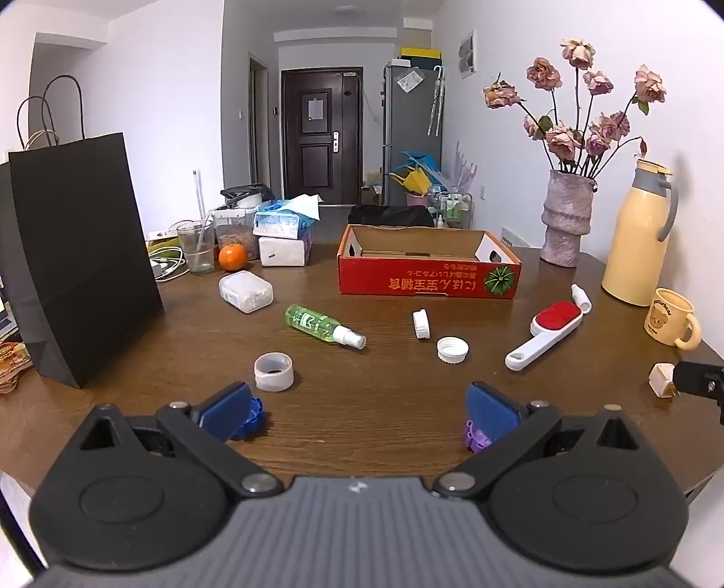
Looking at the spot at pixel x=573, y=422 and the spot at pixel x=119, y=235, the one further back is the spot at pixel x=119, y=235.
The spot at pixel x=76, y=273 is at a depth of 342 millimeters.
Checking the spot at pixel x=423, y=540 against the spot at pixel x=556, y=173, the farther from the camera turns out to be the spot at pixel x=556, y=173.
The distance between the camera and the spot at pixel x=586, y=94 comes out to 840 millimeters.
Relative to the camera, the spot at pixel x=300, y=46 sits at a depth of 3803 millimeters.
